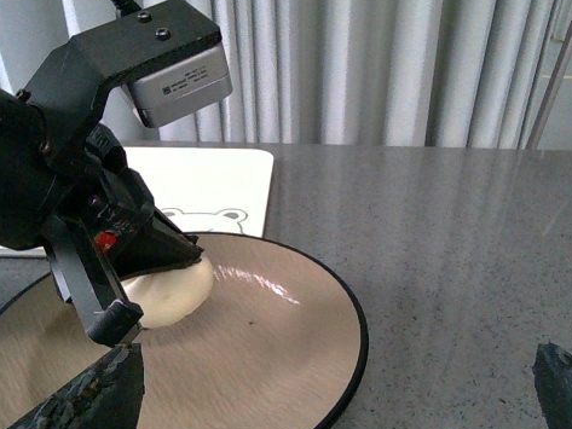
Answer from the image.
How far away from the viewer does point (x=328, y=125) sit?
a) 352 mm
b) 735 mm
b)
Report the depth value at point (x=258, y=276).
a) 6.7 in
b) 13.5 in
b)
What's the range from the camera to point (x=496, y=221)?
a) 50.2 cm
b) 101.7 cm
a)
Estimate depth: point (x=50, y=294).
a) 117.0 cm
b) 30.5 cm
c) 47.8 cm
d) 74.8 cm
b)
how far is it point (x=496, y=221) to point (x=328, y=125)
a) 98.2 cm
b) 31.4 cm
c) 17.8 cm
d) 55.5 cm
b)
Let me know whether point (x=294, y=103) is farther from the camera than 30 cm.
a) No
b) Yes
b)
